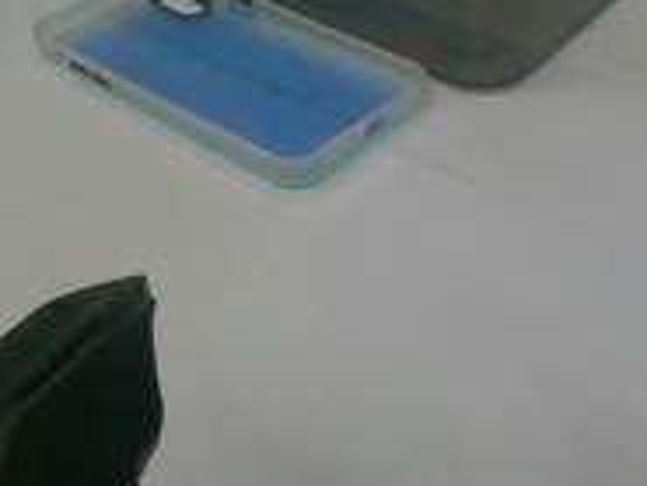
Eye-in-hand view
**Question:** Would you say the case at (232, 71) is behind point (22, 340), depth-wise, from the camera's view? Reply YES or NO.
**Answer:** YES.

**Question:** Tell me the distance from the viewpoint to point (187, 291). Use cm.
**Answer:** Its depth is about 21 cm.

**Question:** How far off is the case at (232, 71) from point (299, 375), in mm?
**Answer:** It comes to 144 mm.

